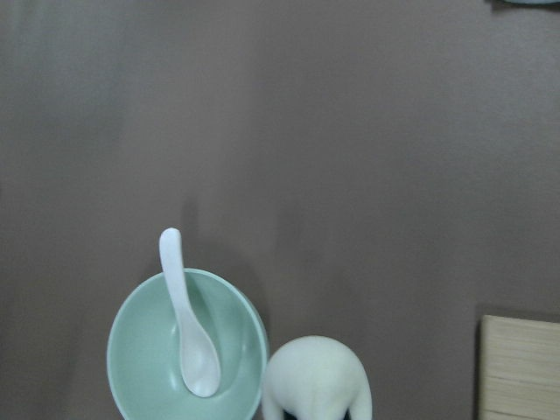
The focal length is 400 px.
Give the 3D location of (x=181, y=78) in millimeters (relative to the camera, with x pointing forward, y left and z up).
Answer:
(407, 100, 131)

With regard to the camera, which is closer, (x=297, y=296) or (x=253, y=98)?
(x=297, y=296)

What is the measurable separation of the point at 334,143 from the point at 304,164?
3.1 cm

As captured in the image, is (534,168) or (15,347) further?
(15,347)

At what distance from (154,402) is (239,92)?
0.910 feet

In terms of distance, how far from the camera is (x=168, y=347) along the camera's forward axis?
0.332 metres

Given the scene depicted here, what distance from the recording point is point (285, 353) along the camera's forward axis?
173 millimetres

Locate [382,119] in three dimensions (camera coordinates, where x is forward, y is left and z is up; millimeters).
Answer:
(343, -86, 76)

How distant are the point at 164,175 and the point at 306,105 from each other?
5.96 inches

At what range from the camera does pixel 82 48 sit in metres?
0.451

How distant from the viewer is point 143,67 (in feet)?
1.389

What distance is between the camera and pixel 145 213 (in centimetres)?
39.1

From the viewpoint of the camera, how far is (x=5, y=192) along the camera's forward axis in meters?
0.443

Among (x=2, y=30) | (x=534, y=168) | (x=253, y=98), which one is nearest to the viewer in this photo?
(x=534, y=168)

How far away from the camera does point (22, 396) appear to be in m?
0.391

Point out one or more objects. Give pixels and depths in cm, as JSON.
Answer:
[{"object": "bowl", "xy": [144, 359], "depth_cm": 32.1}]

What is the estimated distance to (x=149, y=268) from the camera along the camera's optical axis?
0.380m

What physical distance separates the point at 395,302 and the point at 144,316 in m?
0.198
